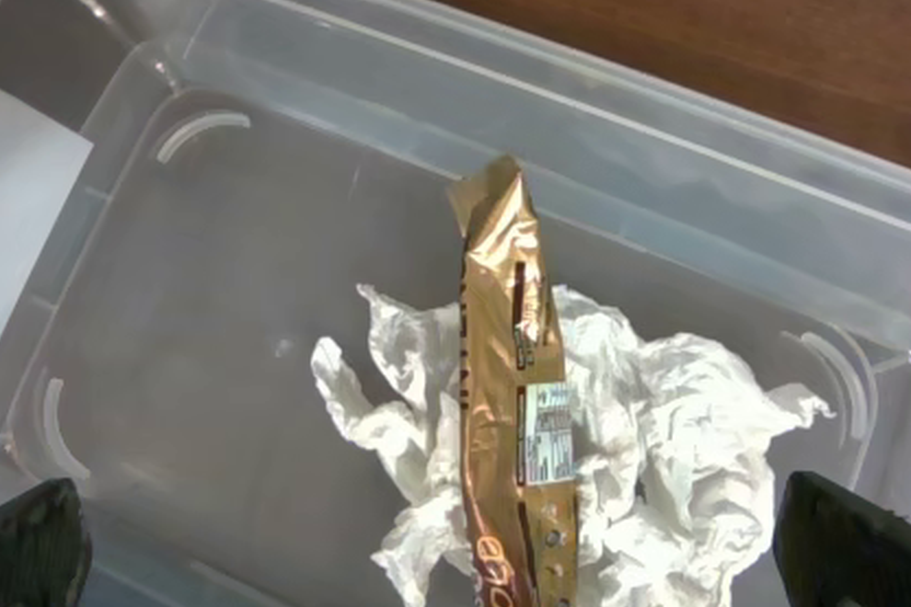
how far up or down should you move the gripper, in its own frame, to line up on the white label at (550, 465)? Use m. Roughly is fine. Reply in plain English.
The gripper's vertical error to the white label at (550, 465), expressed in its own frame, is 0.08 m down.
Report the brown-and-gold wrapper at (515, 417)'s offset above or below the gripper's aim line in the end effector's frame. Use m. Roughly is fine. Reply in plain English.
The TCP, moving up or down in the tool frame to center on the brown-and-gold wrapper at (515, 417), needs to go 0.06 m down.
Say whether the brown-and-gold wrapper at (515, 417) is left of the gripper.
No.
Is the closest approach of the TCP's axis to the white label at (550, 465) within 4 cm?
No.
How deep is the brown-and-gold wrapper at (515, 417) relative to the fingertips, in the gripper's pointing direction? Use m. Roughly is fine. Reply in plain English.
Along the tool axis, the brown-and-gold wrapper at (515, 417) sits beyond the tool tip by 0.10 m.
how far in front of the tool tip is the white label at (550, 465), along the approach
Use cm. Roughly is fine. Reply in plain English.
The gripper's remaining advance to be level with the white label at (550, 465) is 9 cm.
